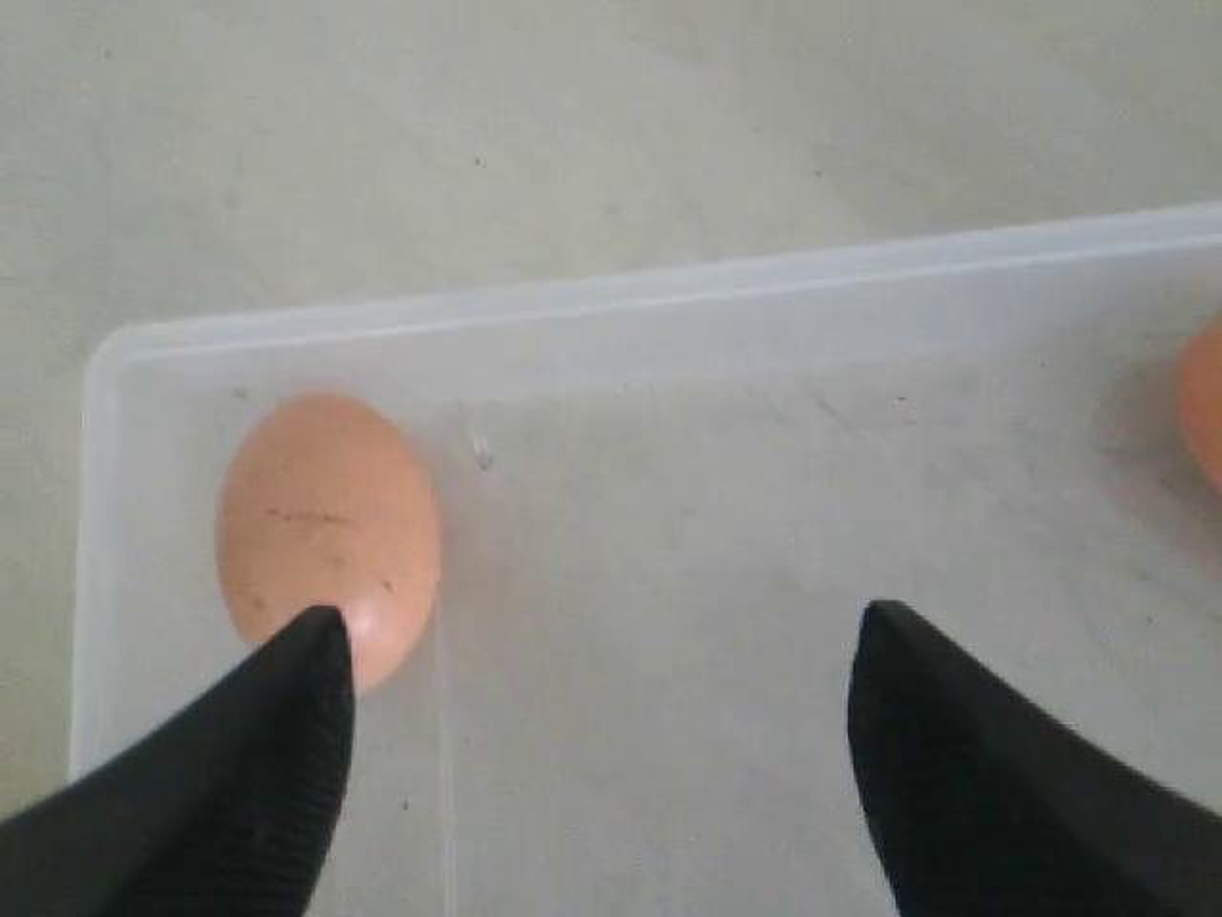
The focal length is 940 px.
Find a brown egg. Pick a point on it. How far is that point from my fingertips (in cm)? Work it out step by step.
Where the fingertips would meet: pixel (604, 668), depth ≈ 12.0 cm
Brown egg: pixel (329, 511), depth ≈ 17.0 cm
Ahead = object depth - fingertip depth = 17.0 - 12.0 = 5.0 cm
Right of the fingertips ≈ -5.0 cm
Down from the fingertips ≈ -1.5 cm
Total distance = √(ahead² + right² + down²) = √(5.0² + (-5.0)² + (-1.5)²) = 7.2 cm
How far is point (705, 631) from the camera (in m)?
0.201
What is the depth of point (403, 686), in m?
0.207
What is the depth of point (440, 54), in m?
0.236
